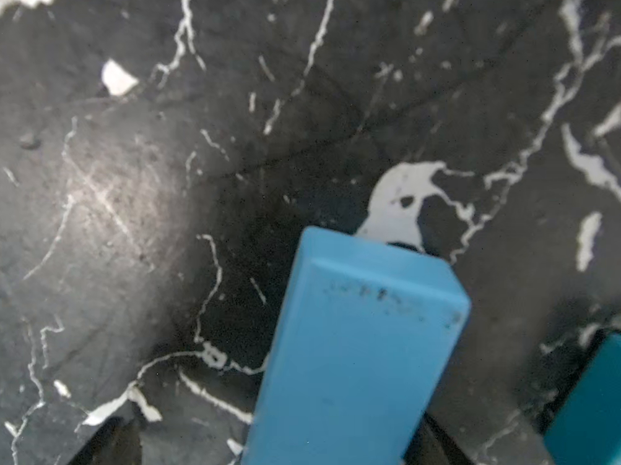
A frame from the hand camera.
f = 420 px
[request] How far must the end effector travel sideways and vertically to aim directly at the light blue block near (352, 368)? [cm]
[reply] Move 1.3 cm to the right and 3.1 cm up to align with the light blue block near (352, 368).
